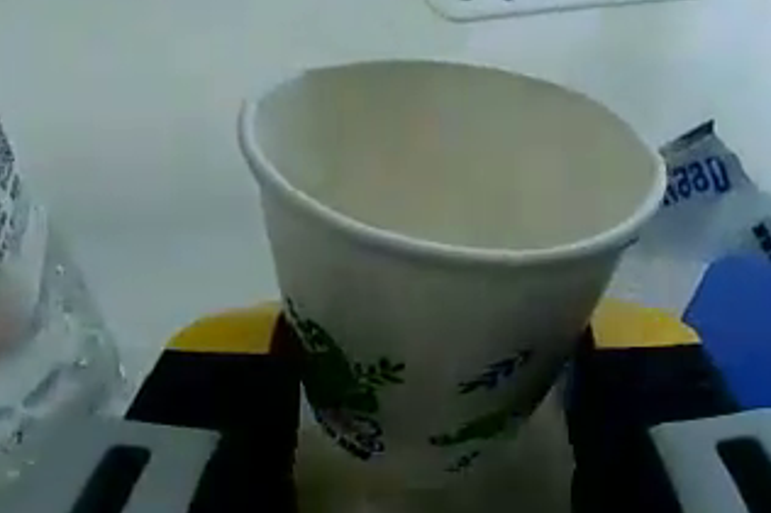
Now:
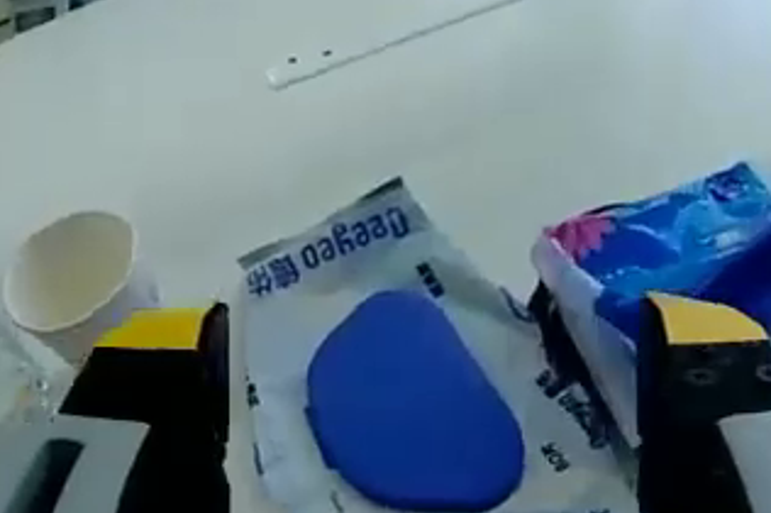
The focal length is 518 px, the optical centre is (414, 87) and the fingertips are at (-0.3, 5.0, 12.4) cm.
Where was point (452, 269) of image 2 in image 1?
out of view
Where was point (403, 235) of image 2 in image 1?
[725, 190]
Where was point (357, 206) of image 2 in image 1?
[676, 145]
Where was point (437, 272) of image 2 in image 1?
out of view
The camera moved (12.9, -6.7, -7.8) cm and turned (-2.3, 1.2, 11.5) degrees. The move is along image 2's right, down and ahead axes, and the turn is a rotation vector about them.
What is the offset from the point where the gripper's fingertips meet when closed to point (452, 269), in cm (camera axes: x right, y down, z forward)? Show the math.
Match in image 1: out of view, so can't triangulate
Estimated depth: about 23.6 cm
Right of the camera: about 1.8 cm
Down from the camera: about 8.7 cm
Offset = (right, down, depth) - fingertips = (1.8, 8.7, 23.6) - (-0.3, 5.0, 12.4) = (2.1, 3.7, 11.2) cm
If I closed now, would that point be between the fingertips? no
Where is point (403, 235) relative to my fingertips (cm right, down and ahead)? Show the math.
Match in image 1: (725, 190)
Lens distortion: too large to triangulate
Estimated depth: about 25.5 cm
Right of the camera: about -0.5 cm
Down from the camera: about 7.5 cm
Offset = (right, down, depth) - fingertips = (-0.5, 7.5, 25.5) - (-0.3, 5.0, 12.4) = (-0.2, 2.5, 13.1) cm
If I closed now, would that point be between the fingertips? no
